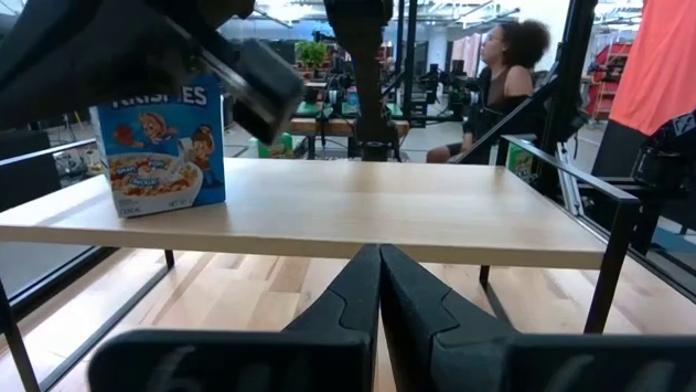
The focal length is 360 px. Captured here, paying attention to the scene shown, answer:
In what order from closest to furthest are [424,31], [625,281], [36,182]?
[625,281], [36,182], [424,31]

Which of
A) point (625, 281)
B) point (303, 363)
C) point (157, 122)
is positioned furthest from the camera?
point (625, 281)

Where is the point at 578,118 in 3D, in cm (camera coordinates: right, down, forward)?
(46.8, -15.7, 71.8)

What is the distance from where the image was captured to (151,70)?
176 millimetres

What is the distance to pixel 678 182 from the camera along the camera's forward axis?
2.469 ft

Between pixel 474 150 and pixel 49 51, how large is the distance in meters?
0.72

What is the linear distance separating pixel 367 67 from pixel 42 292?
1.696 ft

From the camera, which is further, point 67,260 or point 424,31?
point 424,31

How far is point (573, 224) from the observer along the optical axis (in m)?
0.25

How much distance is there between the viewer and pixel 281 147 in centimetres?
70.1

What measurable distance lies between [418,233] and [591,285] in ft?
1.11

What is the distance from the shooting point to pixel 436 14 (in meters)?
3.44

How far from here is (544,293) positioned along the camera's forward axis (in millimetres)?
421

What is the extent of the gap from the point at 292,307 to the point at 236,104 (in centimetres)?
26.5

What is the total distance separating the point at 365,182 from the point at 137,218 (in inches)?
7.36

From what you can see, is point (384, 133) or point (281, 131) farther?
point (384, 133)

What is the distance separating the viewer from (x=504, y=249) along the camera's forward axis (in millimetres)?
215

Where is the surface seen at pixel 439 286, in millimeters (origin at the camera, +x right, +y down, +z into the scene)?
(19, 19, 75)

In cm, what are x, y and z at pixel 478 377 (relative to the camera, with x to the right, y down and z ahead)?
(1.6, 2.3, 4.5)

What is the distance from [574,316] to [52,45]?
47.8cm

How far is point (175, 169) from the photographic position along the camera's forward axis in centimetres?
25.6

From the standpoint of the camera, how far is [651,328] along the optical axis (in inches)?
14.30

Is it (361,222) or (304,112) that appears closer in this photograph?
(361,222)
